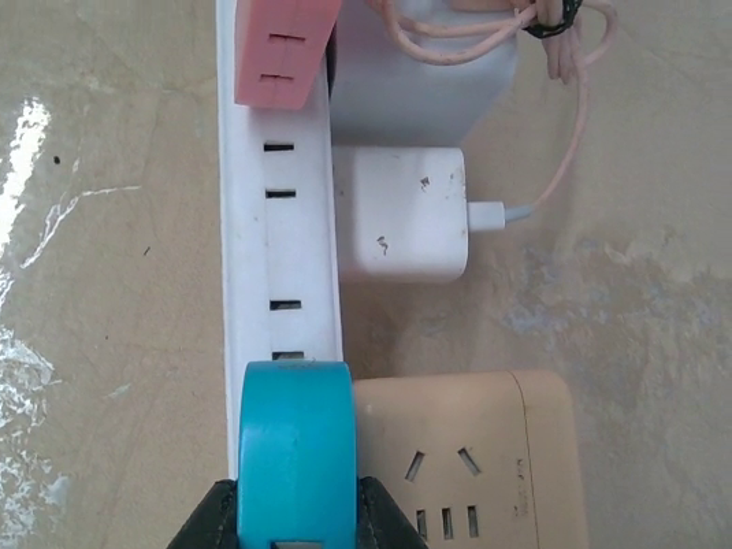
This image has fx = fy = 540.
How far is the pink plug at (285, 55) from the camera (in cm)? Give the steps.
Real span ≈ 2.1 cm
Endpoints: (234, 55), (322, 55)
Span in pixels = 322 − 234 = 88 px
Depth = focal length × real span ÷ span in pixels = 540 × 2.1 ÷ 88 = 12.9 cm
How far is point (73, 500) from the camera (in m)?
0.197
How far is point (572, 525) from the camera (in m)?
0.137
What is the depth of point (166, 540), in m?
0.201
